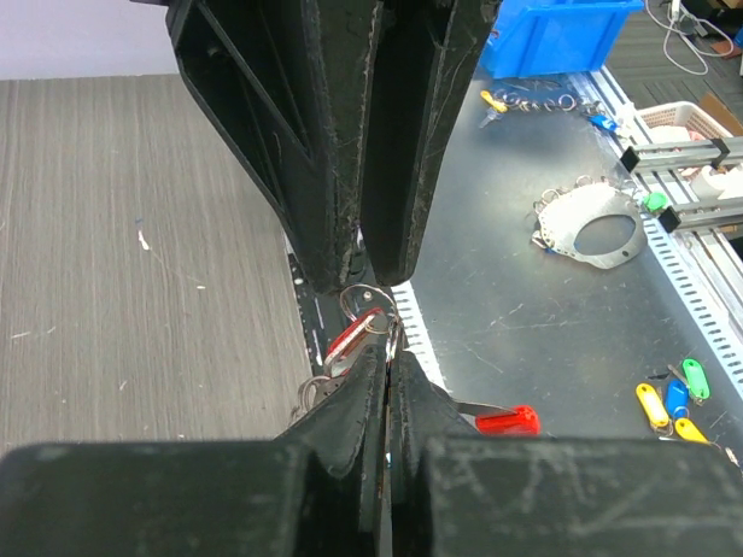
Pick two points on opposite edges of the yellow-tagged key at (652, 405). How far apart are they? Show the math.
Real span ≈ 5.1 cm
Opposite edges: (641, 383), (664, 428)
Apparent span = √((664 − 641)² + (428 − 383)²) = 51 px
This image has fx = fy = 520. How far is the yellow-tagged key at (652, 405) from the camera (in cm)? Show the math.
Distance = focal length × real span / apparent span = 520 × 5.1 / 51 = 52.0 cm
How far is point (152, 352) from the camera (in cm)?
51.1
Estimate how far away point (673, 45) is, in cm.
249.1
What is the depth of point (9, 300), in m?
0.515
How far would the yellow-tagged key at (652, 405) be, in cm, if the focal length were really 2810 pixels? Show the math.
Distance = focal length × real span / apparent span = 2810 × 5.1 / 51 = 281.0 cm
